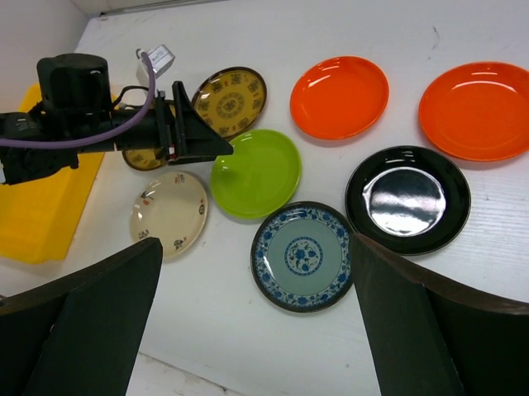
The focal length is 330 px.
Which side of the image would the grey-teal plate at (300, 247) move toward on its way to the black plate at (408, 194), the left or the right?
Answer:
Right.
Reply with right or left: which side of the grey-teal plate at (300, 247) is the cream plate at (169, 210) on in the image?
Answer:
Left.
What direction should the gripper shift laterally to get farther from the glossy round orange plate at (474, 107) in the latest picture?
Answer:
Left.
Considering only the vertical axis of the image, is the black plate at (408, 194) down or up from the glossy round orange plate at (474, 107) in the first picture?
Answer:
Down.
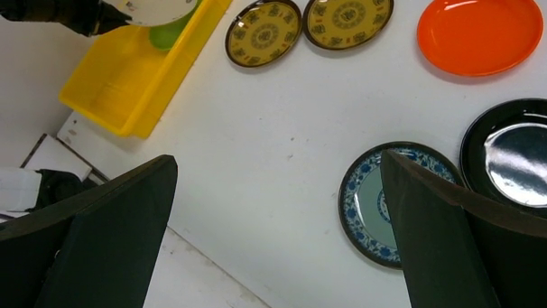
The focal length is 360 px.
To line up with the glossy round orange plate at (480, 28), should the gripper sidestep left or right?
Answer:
Right.
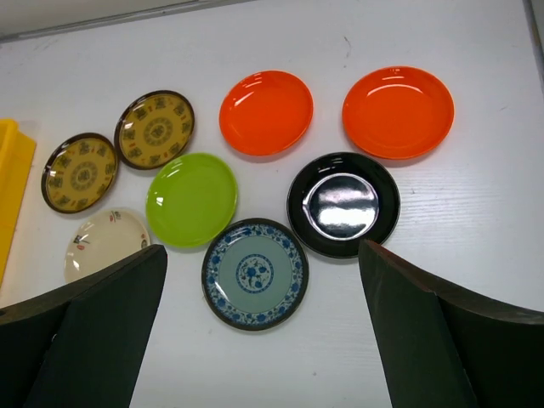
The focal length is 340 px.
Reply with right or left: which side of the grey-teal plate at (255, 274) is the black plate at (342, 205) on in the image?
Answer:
Right.
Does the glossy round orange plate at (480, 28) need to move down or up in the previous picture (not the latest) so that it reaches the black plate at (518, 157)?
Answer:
Down.
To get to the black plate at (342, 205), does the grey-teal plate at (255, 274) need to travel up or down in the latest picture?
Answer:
Up.
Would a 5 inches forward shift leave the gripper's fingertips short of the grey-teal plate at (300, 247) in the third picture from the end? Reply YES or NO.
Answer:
YES.
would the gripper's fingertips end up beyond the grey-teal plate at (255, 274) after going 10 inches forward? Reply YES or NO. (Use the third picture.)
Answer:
YES.
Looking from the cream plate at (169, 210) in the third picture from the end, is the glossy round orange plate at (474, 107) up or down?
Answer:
Up.
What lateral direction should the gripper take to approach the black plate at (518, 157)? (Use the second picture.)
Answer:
Right.
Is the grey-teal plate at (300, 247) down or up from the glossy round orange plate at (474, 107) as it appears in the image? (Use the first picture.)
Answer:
Down.
